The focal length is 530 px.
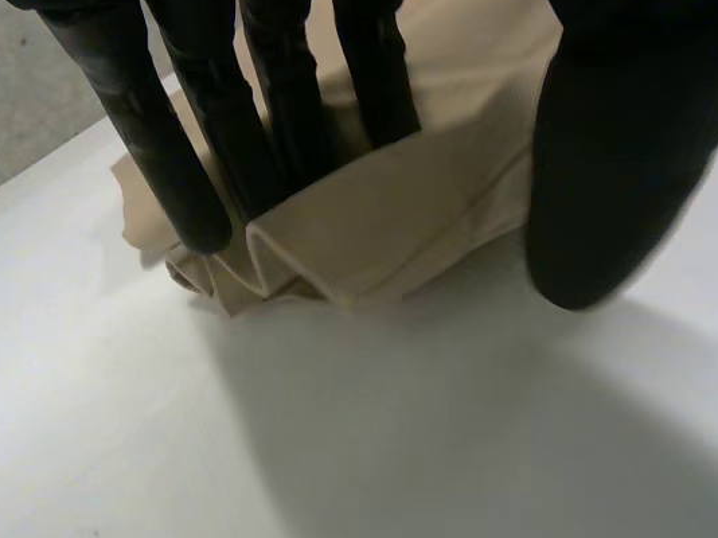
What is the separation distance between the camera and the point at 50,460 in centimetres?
16.3

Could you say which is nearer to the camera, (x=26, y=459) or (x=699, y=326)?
(x=699, y=326)

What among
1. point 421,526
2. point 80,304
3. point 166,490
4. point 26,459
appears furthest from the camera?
point 80,304

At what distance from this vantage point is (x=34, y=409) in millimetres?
188

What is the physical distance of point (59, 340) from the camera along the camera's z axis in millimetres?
219

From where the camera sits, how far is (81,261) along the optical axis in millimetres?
276

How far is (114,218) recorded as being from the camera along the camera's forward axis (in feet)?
1.00

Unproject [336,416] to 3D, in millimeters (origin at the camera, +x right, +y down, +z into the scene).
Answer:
(-6, 38, 135)

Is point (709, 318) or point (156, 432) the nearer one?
point (709, 318)

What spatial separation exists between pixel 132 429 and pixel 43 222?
26.7 cm

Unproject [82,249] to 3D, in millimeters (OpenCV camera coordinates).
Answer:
(-152, -11, 289)

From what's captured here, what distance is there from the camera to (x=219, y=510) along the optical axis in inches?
4.96

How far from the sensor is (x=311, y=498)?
122mm

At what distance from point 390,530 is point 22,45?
0.63m

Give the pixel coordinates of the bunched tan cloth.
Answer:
(373, 232)

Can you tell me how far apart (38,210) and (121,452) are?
314mm

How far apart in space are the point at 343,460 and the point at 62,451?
0.10m

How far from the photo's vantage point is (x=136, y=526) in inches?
5.20
